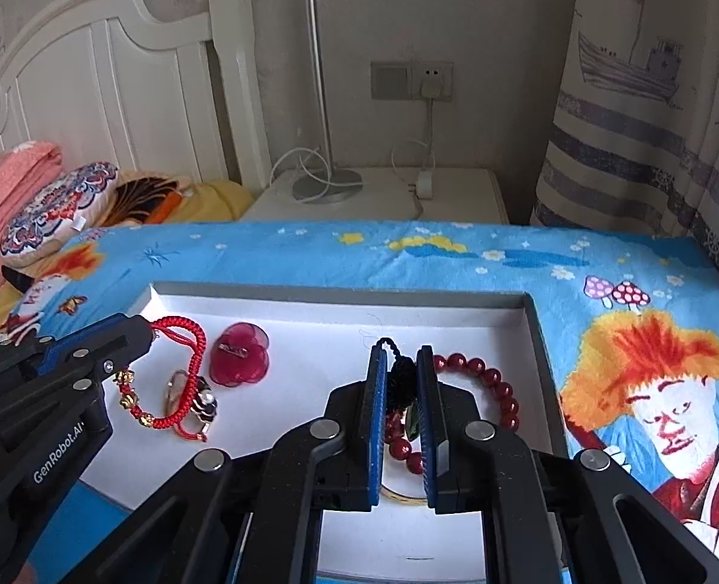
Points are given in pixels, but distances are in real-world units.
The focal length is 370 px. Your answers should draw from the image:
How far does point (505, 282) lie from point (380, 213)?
0.419m

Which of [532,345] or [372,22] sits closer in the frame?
[532,345]

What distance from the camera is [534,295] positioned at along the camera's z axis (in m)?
0.264

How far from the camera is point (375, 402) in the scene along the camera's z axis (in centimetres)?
8.5

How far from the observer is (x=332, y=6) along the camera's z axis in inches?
23.99

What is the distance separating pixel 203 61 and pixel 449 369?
0.857 m

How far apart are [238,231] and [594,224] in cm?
48.2

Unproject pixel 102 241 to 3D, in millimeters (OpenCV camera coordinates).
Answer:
(-338, -59, 395)

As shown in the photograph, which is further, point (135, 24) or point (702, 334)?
point (135, 24)

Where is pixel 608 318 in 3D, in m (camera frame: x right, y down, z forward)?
(0.186, 0.023, 0.233)

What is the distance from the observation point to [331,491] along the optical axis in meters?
0.064

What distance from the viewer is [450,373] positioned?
218 mm

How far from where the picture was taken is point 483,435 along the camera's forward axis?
71 millimetres

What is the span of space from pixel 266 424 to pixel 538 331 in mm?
169

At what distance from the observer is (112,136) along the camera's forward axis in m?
0.852

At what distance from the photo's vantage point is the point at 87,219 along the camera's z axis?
62.1cm
